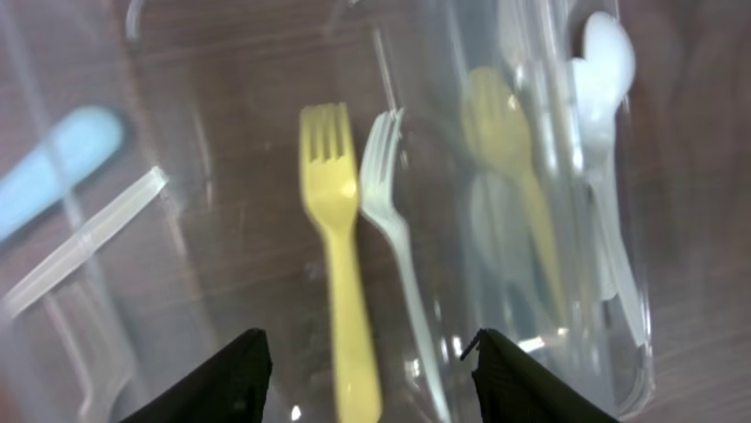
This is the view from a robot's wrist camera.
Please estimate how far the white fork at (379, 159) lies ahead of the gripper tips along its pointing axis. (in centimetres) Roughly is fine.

Estimated 11 centimetres.

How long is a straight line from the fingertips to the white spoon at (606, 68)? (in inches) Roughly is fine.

It measures 8 inches.

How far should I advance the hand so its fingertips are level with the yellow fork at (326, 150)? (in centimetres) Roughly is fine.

11 centimetres from the fingertips.

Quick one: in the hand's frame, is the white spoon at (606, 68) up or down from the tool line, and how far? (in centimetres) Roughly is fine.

The gripper should go 5 centimetres up.

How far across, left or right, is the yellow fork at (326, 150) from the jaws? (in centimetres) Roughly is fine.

It comes to 2 centimetres to the left.

